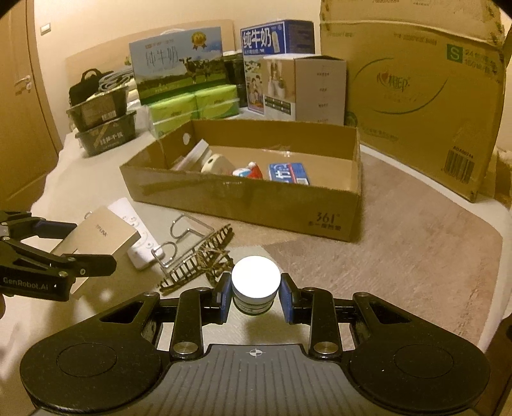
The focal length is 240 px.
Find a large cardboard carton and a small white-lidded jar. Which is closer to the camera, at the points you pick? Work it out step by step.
Large cardboard carton: pixel (425, 91), depth ≈ 28.1 cm
Small white-lidded jar: pixel (255, 276), depth ≈ 12.6 cm
Comparison: 12.6 < 28.1
Answer: small white-lidded jar
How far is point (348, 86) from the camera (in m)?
0.42
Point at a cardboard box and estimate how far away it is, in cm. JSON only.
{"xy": [304, 87], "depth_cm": 38.7}
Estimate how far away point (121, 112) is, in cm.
57.3
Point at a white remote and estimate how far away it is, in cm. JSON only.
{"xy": [139, 253], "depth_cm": 25.3}
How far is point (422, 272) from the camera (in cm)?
21.1
